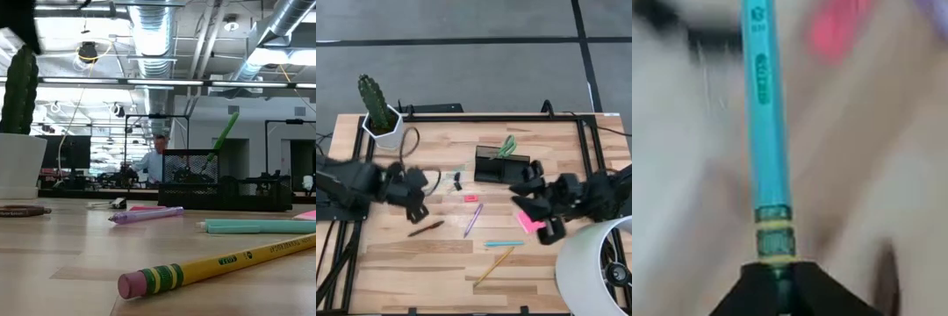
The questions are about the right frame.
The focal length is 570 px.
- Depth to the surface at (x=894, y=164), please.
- 31.3 cm
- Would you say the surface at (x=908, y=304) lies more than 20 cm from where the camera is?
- yes
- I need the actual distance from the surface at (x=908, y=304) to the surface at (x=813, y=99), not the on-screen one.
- 12.0 cm
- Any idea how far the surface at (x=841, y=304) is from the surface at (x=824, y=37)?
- 25.4 cm
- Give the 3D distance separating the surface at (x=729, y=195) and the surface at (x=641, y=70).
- 8.5 cm
